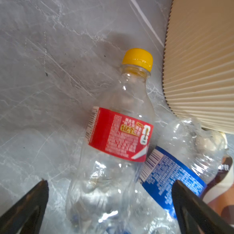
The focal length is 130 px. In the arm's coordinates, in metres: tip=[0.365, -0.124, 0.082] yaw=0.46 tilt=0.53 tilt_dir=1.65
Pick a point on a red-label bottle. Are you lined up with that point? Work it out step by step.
Red-label bottle: pixel (118, 135)
Where the gripper would land: (97, 158)
Error right in the picture: about 0.010 m
Error up in the picture: about 0.034 m
Picture right, in the arm's axes = (cos(yaw), sin(yaw)) = (cos(0.46), sin(0.46)) = (0.896, 0.444)
Picture up, in the arm's axes = (-sin(yaw), cos(yaw)) = (-0.444, 0.896)
Move = error right * picture right + error up * picture up = 0.010 * (0.896, 0.444) + 0.034 * (-0.444, 0.896) = (-0.006, 0.035) m
Goal = tip + move = (0.365, -0.124) + (-0.006, 0.035) = (0.359, -0.089) m
Distance to move = sqrt((-0.006)^2 + 0.035^2) = 0.036 m
Lined up (within 0.02 m)? 0.036 >= 0.02, so no
